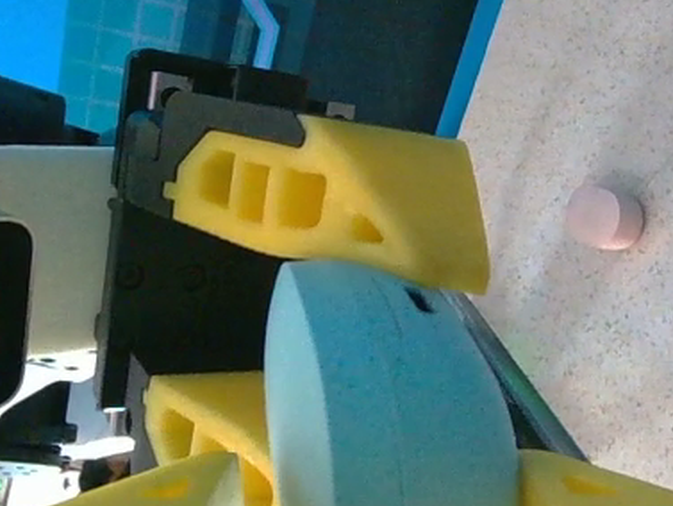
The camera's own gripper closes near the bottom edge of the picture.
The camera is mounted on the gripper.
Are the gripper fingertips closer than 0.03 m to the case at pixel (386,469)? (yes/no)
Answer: Yes.
